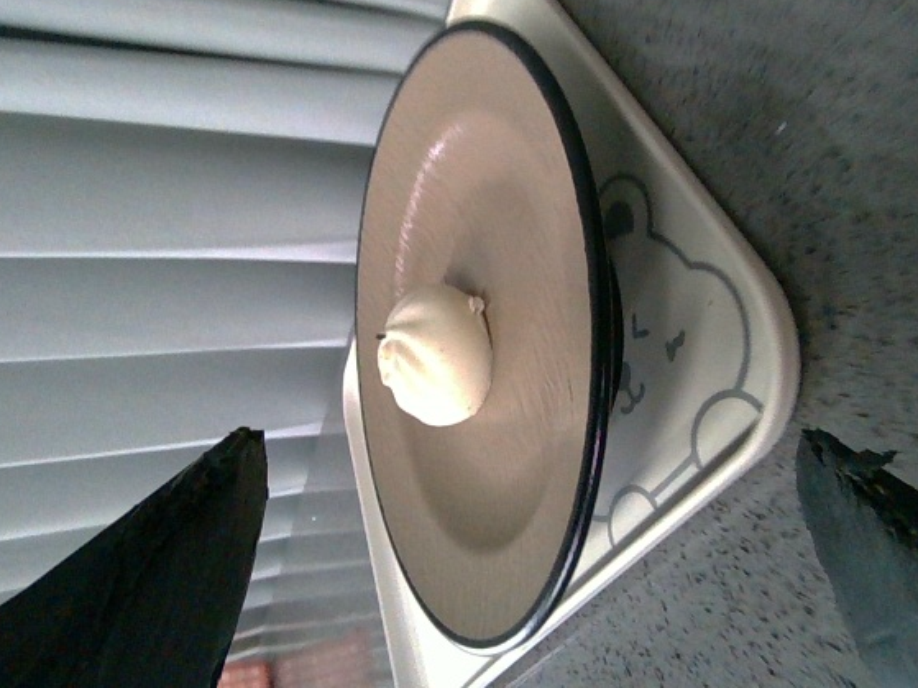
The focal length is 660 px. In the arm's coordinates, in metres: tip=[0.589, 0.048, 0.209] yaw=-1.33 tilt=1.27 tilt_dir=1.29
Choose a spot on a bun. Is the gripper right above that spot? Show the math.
Bun: at (432, 355)
Spot straight below the gripper: (905, 416)
Gap right in the picture ≈ -0.138 m
Gap up in the picture ≈ -0.002 m
Picture right, in the arm's axes = (cos(yaw), sin(yaw)) = (cos(-1.33), sin(-1.33)) = (0.238, -0.971)
Picture up, in the arm's axes = (-sin(yaw), cos(yaw)) = (0.971, 0.238)
Move = gap right · picture right + gap up · picture up = -0.138 · (0.238, -0.971) + (-0.002) · (0.971, 0.238) = (-0.035, 0.134) m
Target = tip + move = (0.589, 0.048) + (-0.035, 0.134) = (0.554, 0.182) m
Distance to move = √((-0.035)² + 0.134²) = 0.138 m
Lined up (within 0.02 m)? 0.138 ≥ 0.02, so no
